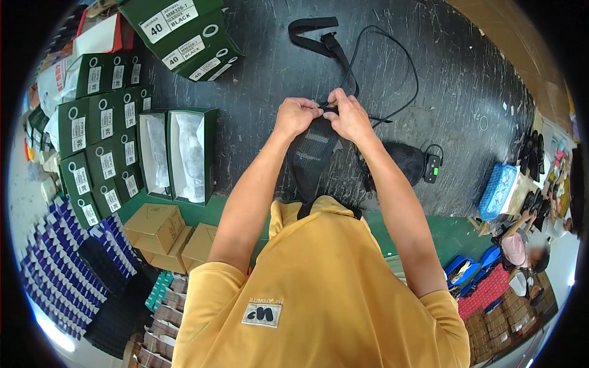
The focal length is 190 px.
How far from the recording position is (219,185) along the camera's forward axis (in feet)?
2.014

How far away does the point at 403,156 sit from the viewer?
1.613 ft

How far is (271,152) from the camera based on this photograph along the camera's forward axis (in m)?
0.340

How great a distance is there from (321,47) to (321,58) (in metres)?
0.033

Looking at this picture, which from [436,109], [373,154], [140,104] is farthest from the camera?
[436,109]

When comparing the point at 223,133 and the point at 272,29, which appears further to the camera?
the point at 223,133

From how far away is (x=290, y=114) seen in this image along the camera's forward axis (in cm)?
35.6

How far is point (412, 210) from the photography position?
0.967 ft

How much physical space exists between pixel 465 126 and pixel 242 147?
826 mm

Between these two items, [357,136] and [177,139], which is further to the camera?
[177,139]

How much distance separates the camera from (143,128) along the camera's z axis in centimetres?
42.0

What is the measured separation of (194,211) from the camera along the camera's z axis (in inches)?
62.08

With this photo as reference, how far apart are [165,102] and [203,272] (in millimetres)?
543

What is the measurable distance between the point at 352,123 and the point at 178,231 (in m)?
1.889

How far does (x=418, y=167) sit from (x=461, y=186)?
1.201 ft

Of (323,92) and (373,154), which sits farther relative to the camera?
(323,92)

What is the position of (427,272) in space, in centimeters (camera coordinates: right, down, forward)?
(21.0, 13.0, 23.2)

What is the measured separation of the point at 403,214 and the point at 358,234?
0.332 ft

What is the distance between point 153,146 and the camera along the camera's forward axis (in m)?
0.460

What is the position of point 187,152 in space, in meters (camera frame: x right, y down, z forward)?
(-0.321, -0.117, 0.475)

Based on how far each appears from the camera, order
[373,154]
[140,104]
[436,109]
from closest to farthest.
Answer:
[373,154] → [140,104] → [436,109]

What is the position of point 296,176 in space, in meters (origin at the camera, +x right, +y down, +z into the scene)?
(-0.003, -0.040, 0.480)

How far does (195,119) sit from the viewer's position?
1.399 ft
